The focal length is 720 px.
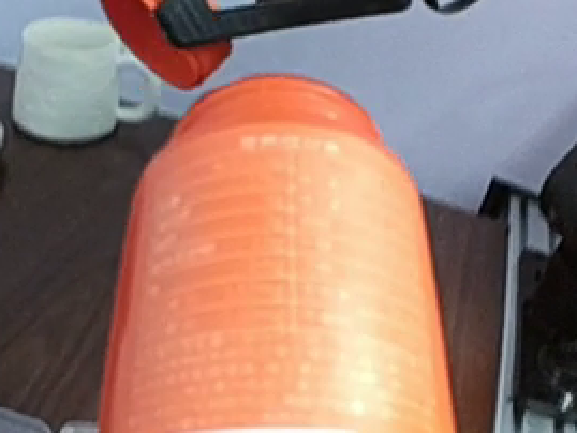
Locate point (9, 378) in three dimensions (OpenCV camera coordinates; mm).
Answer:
(-159, 93, 386)

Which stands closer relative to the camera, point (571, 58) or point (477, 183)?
point (571, 58)

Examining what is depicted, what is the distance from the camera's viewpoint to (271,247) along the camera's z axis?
0.09 m

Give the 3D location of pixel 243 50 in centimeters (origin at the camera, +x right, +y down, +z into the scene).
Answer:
(-4.5, -16.9, 72.1)

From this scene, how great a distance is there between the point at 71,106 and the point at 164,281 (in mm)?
545

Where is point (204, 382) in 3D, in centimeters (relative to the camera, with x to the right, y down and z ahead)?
(-0.9, 1.9, 8.0)

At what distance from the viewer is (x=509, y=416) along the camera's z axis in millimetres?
442

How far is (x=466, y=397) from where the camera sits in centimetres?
45.2

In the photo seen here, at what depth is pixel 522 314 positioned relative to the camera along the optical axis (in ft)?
1.73

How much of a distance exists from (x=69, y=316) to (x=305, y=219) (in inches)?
14.87

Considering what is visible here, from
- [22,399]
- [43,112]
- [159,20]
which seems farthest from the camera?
[43,112]

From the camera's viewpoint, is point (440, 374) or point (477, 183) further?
point (477, 183)

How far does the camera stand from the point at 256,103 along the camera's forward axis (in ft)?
0.38

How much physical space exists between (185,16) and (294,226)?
139 mm

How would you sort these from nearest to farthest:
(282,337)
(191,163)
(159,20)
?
1. (282,337)
2. (191,163)
3. (159,20)

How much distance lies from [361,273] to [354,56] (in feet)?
2.05

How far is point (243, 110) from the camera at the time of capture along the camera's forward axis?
4.46 inches

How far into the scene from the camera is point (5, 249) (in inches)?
18.88

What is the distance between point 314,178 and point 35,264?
16.35 inches

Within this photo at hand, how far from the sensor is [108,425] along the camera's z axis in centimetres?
8.7

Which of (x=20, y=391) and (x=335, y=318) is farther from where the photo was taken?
(x=20, y=391)

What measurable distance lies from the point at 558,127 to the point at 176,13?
0.55 meters

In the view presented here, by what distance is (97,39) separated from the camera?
639 millimetres
